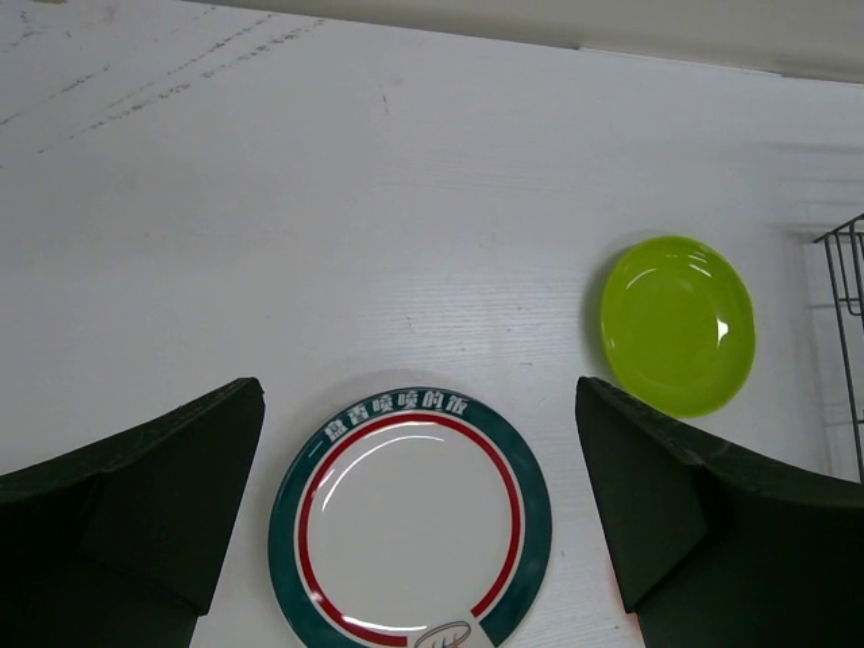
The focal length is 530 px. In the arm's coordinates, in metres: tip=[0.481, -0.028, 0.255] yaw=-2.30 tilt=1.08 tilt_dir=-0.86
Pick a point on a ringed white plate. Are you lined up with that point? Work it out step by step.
Ringed white plate: pixel (409, 520)
Spot straight below the gripper: (349, 410)
Gap right in the image ≈ 0.045 m
Gap up in the image ≈ -0.076 m
Image right, in the arm's axes = (cos(yaw), sin(yaw)) = (cos(-2.30), sin(-2.30)) = (-0.666, -0.746)
Image up, in the arm's axes = (-sin(yaw), cos(yaw)) = (0.746, -0.666)
Move = gap right × image right + gap up × image up = 0.045 × (-0.666, -0.746) + (-0.076) × (0.746, -0.666) = (-0.087, 0.017) m
New position = tip + move = (0.481, -0.028) + (-0.087, 0.017) = (0.394, -0.011) m
Distance to move = √((-0.087)² + 0.017²) = 0.089 m
Lined up (within 0.02 m)? 0.089 ≥ 0.02, so no
